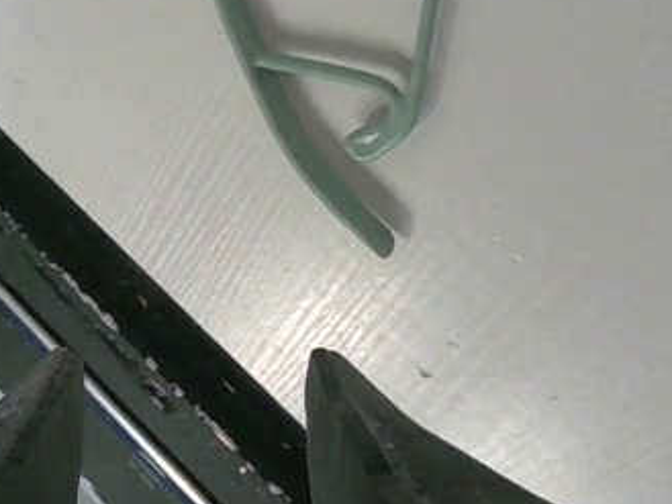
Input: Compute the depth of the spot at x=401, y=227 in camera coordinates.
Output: 12.1 inches
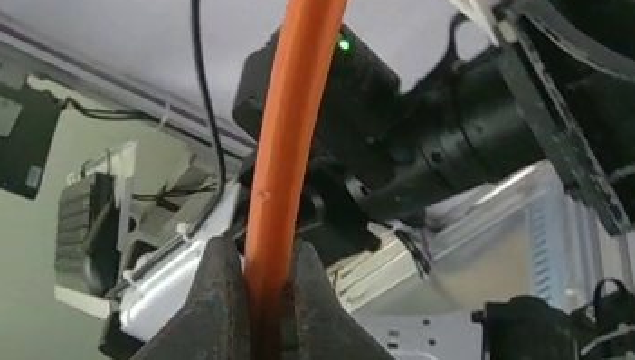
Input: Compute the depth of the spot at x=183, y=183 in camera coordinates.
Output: 37.8 inches
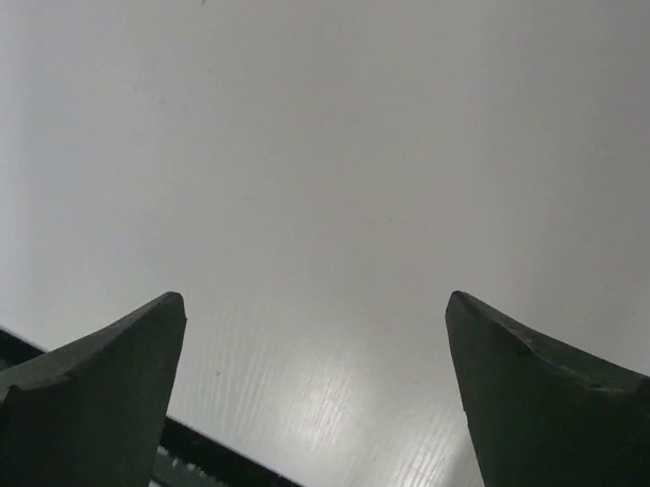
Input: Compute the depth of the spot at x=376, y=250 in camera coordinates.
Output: 10.9 inches
